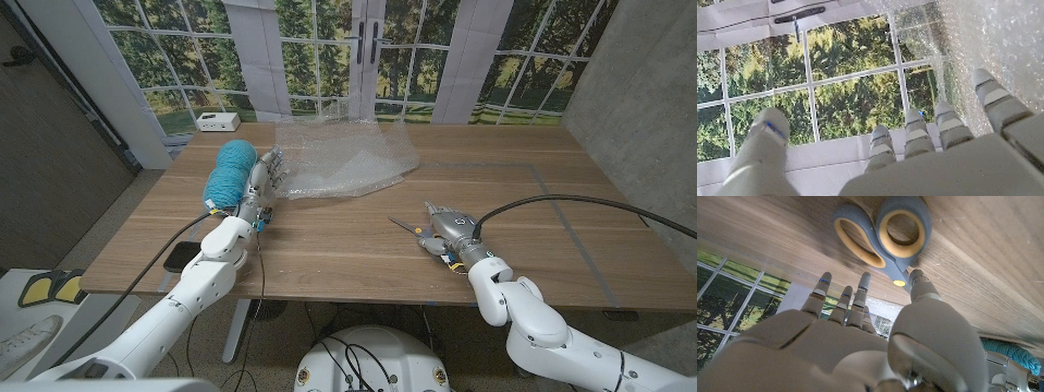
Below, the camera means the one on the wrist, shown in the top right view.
Could you estimate how far the spot at pixel column 860, row 1 is from the camera? A rough figure will do.
=> 0.56 meters
Could you estimate how far the spot at pixel column 727, row 136 is from the camera? A rough figure will do.
=> 0.58 meters
Could you estimate how far the spot at pixel column 863, row 142 is from the camera? A rough figure will do.
=> 0.55 meters
Could you estimate how far the spot at pixel column 813, row 81 is from the camera? A rough figure will do.
=> 0.57 meters
Could you estimate how far the spot at pixel column 698, row 135 is from the camera? A rough figure will do.
=> 0.59 meters
